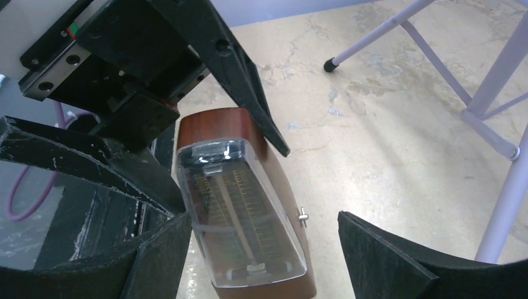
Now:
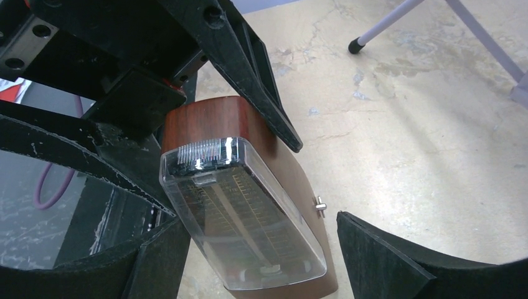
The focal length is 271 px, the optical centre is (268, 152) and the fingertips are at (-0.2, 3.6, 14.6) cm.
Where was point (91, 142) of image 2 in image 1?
[102, 156]
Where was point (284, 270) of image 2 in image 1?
[268, 269]
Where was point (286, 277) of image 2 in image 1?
[270, 276]
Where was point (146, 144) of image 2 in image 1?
[144, 157]
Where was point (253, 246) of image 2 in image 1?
[243, 242]
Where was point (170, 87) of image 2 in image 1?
[167, 105]
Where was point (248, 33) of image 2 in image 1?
[243, 57]
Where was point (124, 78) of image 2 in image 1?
[130, 99]
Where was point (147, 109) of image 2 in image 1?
[146, 125]
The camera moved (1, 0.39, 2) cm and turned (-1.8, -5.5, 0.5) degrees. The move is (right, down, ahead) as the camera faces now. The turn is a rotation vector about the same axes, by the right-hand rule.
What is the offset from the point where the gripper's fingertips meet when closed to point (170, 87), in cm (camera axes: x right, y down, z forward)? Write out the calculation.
Match in image 1: (167, 105)
Lens distortion: small
With the camera's turn undone = (167, 105) rotated by (1.8, 5.5, -0.5) degrees = (195, 98)
Shift in x = 195 - 170 = 25 px
Pixels from centre = 195 - 268 = -73 px
Depth = (focal length × move right - pixels from centre × move ahead) / shift = (271 × 1 - (-73) × 2) / 25 = (271 - (-146)) / 25 = 417 / 25 = 16.7 cm
Right of the camera = (x - centre x) × depth / focal length = (170 - 268) × 16.7 / 271 = -6.0 cm
Down from the camera = (y - centre y) × depth / focal length = (87 - 152) × 16.7 / 271 = -4.0 cm
Offset = (right, down, depth) - fingertips = (-6.0, -4.0, 16.7) - (-0.2, 3.6, 14.6) = (-5.8, -7.6, 2.1) cm
Between the fingers? no
